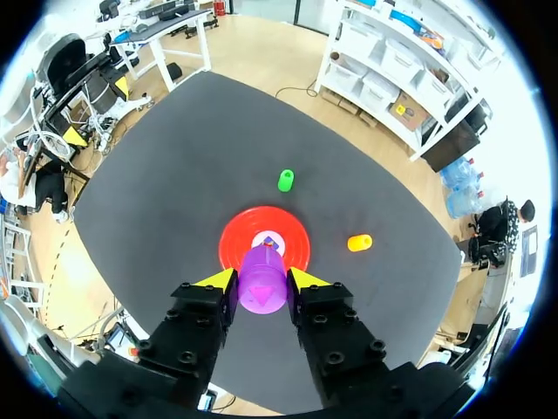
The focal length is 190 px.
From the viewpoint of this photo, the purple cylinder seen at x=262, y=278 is ten centimetres away.
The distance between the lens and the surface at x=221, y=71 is one hundred fifty-four centimetres.
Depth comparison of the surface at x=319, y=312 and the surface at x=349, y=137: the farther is the surface at x=349, y=137.
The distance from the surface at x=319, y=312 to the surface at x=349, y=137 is one hundred forty-eight centimetres.
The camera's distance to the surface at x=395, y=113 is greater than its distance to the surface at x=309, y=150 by seventy-four centimetres.
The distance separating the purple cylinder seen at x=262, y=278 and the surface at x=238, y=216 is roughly twenty-five centimetres.
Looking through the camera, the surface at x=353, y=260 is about thirty-five centimetres away.
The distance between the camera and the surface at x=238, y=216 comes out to thirty-four centimetres.
